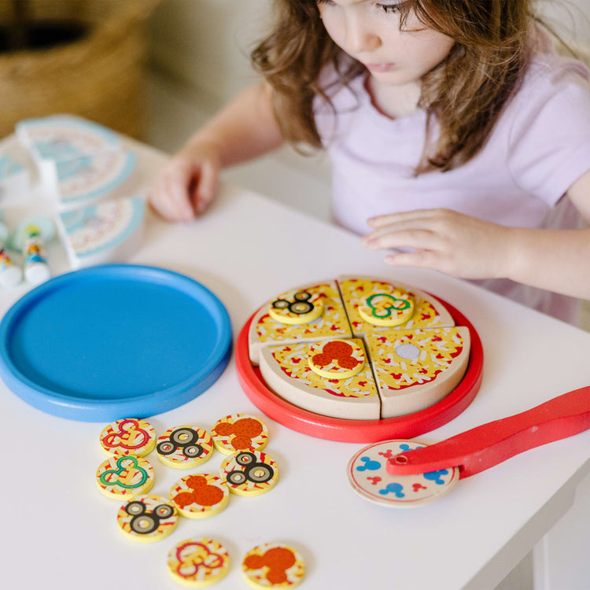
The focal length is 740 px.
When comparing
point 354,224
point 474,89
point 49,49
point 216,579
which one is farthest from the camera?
point 49,49

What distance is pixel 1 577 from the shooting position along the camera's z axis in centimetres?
48

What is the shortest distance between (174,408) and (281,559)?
172mm

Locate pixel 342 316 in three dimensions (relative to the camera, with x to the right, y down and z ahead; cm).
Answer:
(4, 2, 66)

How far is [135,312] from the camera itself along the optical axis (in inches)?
27.7

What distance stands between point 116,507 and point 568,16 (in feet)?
2.97

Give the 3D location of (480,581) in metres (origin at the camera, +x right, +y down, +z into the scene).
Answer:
(0.12, 0.19, 0.48)

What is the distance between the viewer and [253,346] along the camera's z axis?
0.62 metres

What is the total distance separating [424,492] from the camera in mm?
515

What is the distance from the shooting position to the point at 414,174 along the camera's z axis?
86 centimetres

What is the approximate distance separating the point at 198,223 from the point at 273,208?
9 cm

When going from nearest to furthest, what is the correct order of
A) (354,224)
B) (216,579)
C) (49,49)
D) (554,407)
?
(216,579) < (554,407) < (354,224) < (49,49)

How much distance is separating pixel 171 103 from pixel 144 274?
1313 millimetres

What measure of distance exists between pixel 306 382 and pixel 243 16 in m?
1.25

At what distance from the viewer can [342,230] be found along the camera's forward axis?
2.70ft

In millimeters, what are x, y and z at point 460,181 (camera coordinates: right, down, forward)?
(189, -130, 839)

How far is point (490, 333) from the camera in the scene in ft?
2.20

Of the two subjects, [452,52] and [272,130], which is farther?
[272,130]

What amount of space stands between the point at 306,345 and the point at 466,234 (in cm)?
18

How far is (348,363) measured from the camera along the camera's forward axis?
1.94ft

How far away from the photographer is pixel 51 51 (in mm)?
1435

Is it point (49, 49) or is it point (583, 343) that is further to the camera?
point (49, 49)

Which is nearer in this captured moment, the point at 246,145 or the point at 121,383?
the point at 121,383
